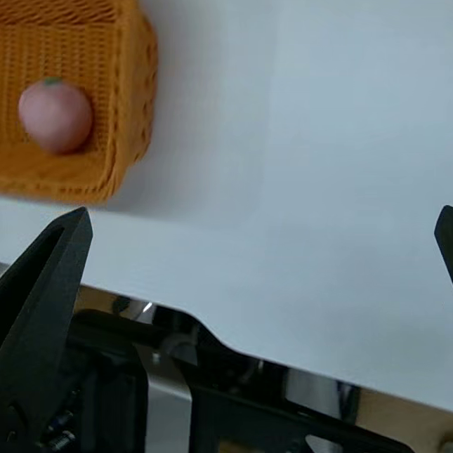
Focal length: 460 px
> How broad is the peach?
6.8 centimeters
> Let me know the depth of the peach.
42.1 centimeters
